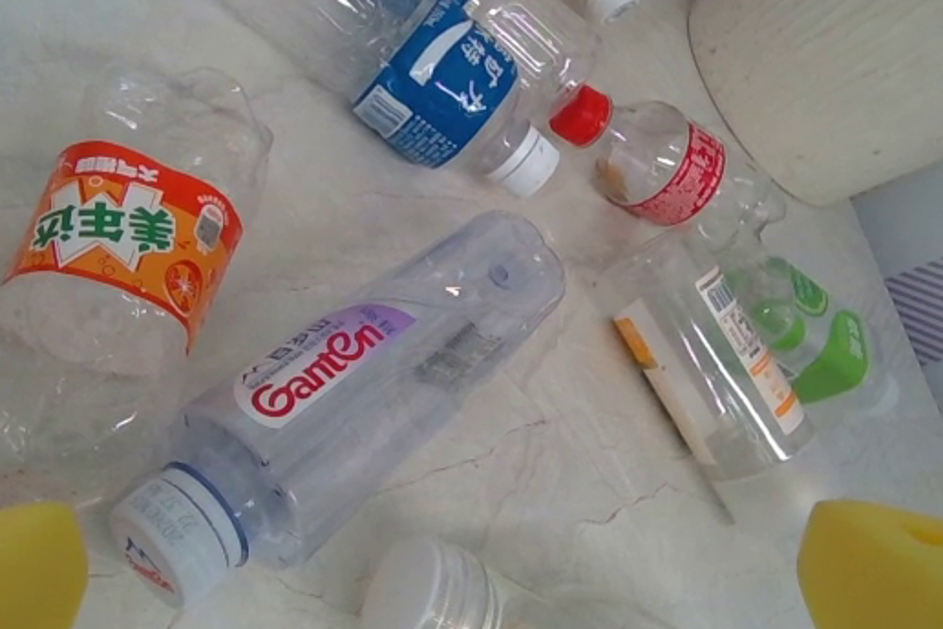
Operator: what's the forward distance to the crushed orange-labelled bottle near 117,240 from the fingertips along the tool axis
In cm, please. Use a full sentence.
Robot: Along the gripper's pointing direction, the crushed orange-labelled bottle near 117,240 lies ahead of the fingertips by 9.3cm.
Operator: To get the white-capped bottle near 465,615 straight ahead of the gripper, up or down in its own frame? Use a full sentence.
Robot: To aim directly at the white-capped bottle near 465,615, the end effector must shift, in its own frame, down.
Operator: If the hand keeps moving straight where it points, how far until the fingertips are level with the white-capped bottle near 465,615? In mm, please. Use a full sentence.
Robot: The gripper's remaining advance to be level with the white-capped bottle near 465,615 is 73mm.
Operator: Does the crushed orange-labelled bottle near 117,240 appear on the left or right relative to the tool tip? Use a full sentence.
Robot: Horizontally, the crushed orange-labelled bottle near 117,240 is offset from the gripper to the left.
